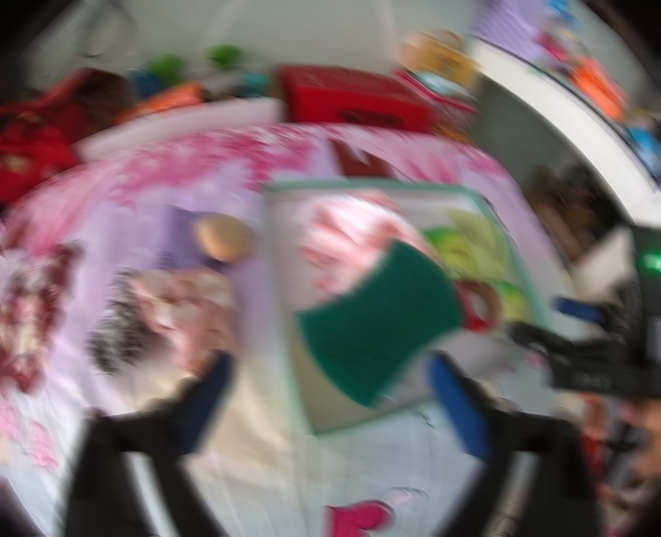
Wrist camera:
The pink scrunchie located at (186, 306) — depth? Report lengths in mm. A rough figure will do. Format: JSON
{"value_mm": 158}
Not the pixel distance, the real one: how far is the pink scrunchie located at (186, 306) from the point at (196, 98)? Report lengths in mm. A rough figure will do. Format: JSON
{"value_mm": 353}
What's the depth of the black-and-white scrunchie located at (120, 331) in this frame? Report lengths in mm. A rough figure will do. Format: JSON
{"value_mm": 131}
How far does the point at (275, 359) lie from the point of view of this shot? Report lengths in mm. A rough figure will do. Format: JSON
{"value_mm": 188}
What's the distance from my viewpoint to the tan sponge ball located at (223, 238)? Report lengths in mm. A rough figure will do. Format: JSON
{"value_mm": 207}
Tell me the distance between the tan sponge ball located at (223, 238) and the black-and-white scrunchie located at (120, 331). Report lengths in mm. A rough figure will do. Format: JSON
{"value_mm": 118}
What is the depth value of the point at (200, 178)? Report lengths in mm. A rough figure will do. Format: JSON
{"value_mm": 268}
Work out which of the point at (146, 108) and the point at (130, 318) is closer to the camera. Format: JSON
{"value": "point at (130, 318)"}
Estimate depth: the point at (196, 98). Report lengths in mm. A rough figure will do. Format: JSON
{"value_mm": 282}
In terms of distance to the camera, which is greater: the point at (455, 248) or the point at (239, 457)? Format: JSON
{"value": "point at (455, 248)"}
